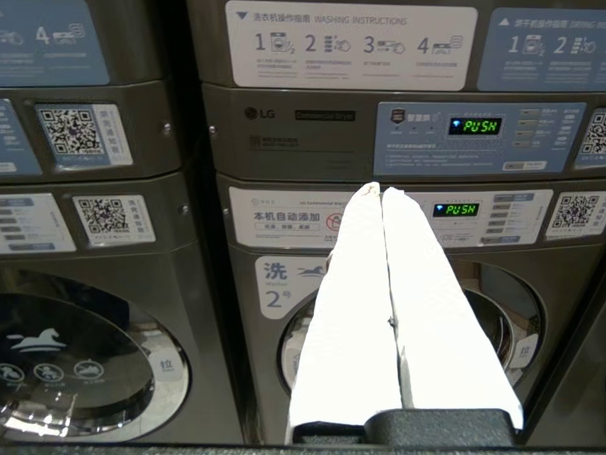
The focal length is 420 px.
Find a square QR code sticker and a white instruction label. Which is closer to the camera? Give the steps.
Square QR code sticker: pixel (115, 220), depth ≈ 62.5 cm
White instruction label: pixel (306, 45), depth ≈ 48.9 cm
Compare the depths: 48.9 < 62.5
Closer to the camera: white instruction label
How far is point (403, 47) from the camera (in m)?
0.49
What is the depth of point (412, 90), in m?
0.53
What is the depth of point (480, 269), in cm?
72.9
